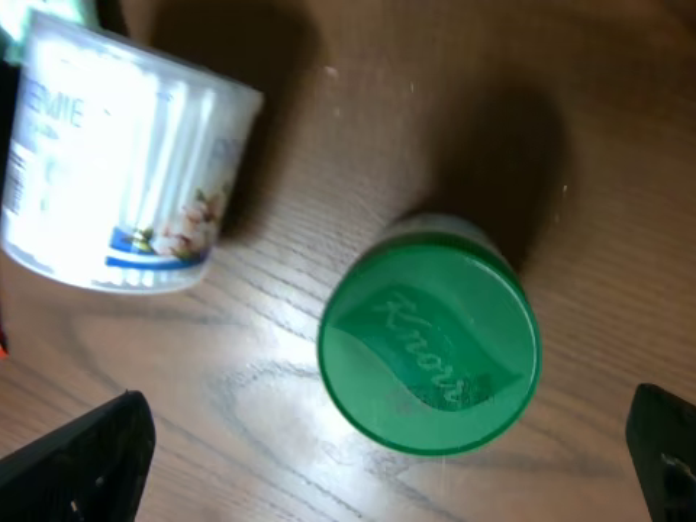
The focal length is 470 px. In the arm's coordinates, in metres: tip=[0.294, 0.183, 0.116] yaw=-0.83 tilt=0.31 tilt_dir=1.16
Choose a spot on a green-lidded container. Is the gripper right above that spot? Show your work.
Green-lidded container: at (429, 334)
Where the gripper would land: (401, 357)
Gap right in the image ≈ 0.008 m
Gap up in the image ≈ 0.007 m
Image right, in the arm's axes = (cos(yaw), sin(yaw)) = (cos(-0.83), sin(-0.83)) = (0.675, -0.738)
Image up, in the arm's axes = (-sin(yaw), cos(yaw)) = (0.738, 0.675)
Move = gap right × image right + gap up × image up = 0.008 × (0.675, -0.738) + 0.007 × (0.738, 0.675) = (0.011, -0.001) m
Target = tip + move = (0.294, 0.183) + (0.011, -0.001) = (0.305, 0.182) m
Distance to move = √(0.011² + (-0.001)²) = 0.011 m
Lined up (within 0.02 m)? 0.011 < 0.02, so yes
